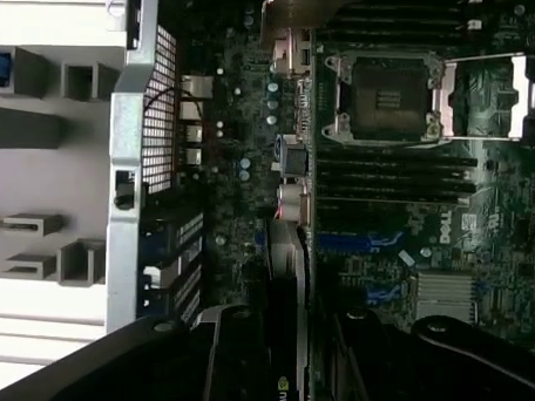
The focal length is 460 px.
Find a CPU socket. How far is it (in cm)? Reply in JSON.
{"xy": [388, 93], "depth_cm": 36.7}
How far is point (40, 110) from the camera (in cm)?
40.7
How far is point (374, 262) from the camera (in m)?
0.37
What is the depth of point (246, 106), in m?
0.38
